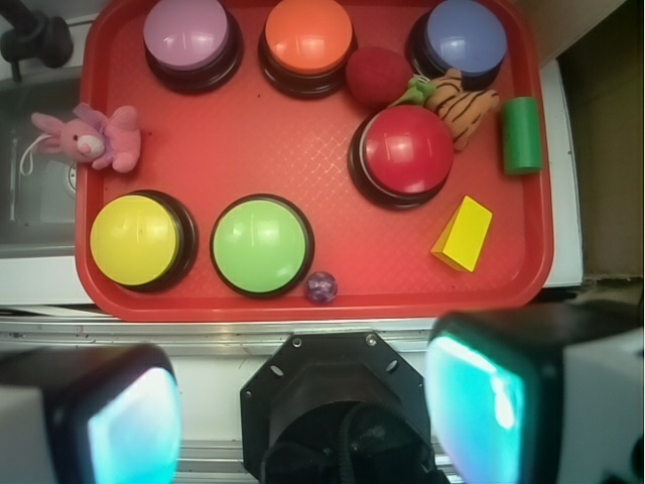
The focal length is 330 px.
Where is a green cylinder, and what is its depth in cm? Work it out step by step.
Position in the image: (521, 135)
Endpoints: (518, 97), (523, 173)
Apparent size = sqrt((523 - 518)^2 + (173 - 97)^2) = 76 px
Physical size ≈ 6.6 cm
Depth = focal length * physical size / apparent size = 330 * 6.6 / 76 = 28.7 cm
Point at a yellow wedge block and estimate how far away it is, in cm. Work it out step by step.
Position in the image: (464, 235)
Endpoints: (447, 224), (483, 245)
Apparent size = sqrt((483 - 447)^2 + (245 - 224)^2) = 42 px
Physical size ≈ 3.4 cm
Depth = focal length * physical size / apparent size = 330 * 3.4 / 42 = 26.7 cm
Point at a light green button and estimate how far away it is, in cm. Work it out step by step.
Position in the image: (262, 244)
Endpoints: (211, 246), (313, 246)
Apparent size = 313 - 211 = 102 px
Physical size ≈ 8.2 cm
Depth = focal length * physical size / apparent size = 330 * 8.2 / 102 = 26.5 cm
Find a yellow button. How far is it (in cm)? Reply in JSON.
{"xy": [137, 240], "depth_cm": 25.8}
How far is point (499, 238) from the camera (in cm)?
29.4
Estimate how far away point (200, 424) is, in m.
0.283
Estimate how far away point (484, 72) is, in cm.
26.3
